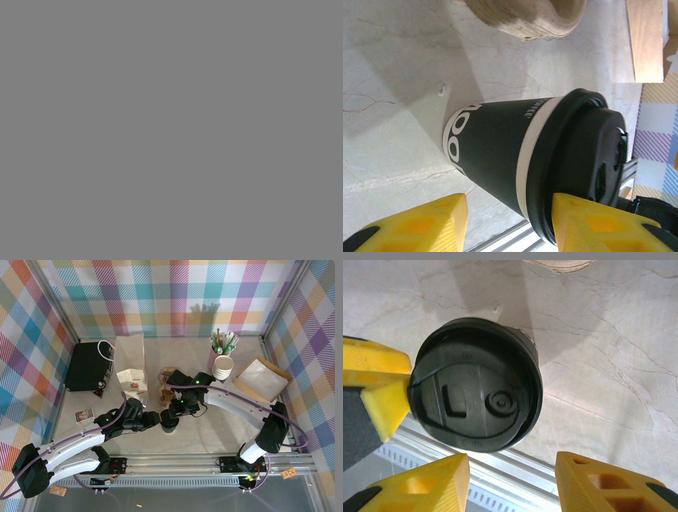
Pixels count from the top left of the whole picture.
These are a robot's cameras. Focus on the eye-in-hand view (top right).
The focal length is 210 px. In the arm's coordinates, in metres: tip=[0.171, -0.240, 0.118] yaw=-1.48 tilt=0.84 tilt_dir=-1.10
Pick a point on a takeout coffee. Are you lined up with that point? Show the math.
Takeout coffee: at (494, 152)
Spot straight below the gripper: (416, 156)
Error right in the picture ≈ 0.015 m
Error up in the picture ≈ 0.017 m
Picture right, in the arm's axes = (cos(yaw), sin(yaw)) = (cos(-1.48), sin(-1.48)) = (0.091, -0.996)
Picture up, in the arm's axes = (-sin(yaw), cos(yaw)) = (0.996, 0.091)
Move = error right × picture right + error up × picture up = 0.015 × (0.091, -0.996) + 0.017 × (0.996, 0.091) = (0.018, -0.013) m
New position = tip + move = (0.171, -0.240) + (0.018, -0.013) = (0.189, -0.253) m
Length of the move = √(0.018² + (-0.013)²) = 0.022 m
Lined up (within 0.02 m)? 0.022 ≥ 0.02, so no
